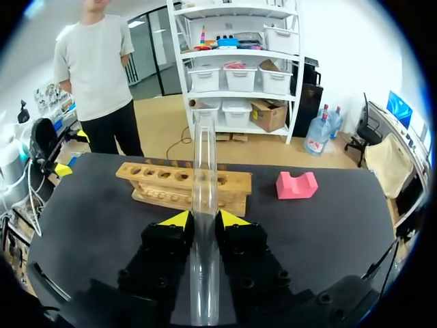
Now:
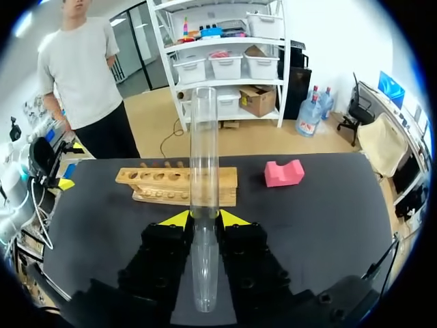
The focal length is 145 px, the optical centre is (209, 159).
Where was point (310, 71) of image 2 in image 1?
[321, 89]
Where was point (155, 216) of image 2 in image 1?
[155, 216]
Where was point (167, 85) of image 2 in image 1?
[180, 92]
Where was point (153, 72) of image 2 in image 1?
[167, 78]
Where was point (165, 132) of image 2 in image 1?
[173, 139]
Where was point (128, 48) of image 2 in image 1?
[144, 52]
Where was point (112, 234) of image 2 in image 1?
[104, 232]
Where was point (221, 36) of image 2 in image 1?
[237, 47]
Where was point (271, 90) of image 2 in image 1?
[282, 106]
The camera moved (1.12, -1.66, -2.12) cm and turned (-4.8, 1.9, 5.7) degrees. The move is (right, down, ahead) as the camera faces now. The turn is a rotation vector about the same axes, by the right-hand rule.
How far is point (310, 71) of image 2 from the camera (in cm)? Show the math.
Same point in image 1: (321, 89)
Lens distortion: too large to triangulate
Depth by eye ≈ 107.4 cm
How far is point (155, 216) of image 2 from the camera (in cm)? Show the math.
Same point in image 1: (155, 216)
Lens distortion: too large to triangulate
Depth by eye ≈ 27.9 cm
